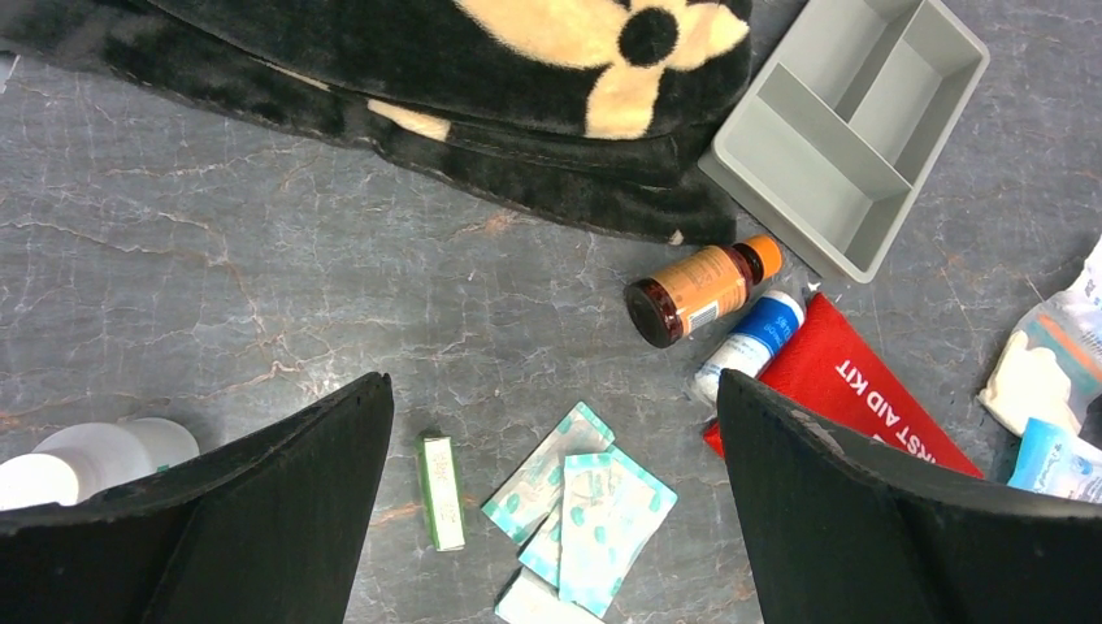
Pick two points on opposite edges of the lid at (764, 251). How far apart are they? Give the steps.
Physical span ≈ 2.7 cm
Endpoints: (756, 235), (776, 272)
Span in pixels = √((776 − 756)² + (272 − 235)²) = 42 px
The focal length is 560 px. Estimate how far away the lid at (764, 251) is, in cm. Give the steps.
Distance = focal length × physical span ÷ span in pixels = 560 × 2.7 ÷ 42 = 36.0 cm
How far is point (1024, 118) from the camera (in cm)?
47.9
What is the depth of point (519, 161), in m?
0.348
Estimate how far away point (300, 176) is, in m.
0.323
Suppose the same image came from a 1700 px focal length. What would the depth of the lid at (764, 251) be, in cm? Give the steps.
Distance = focal length × physical span ÷ span in pixels = 1700 × 2.7 ÷ 42 = 109.3 cm
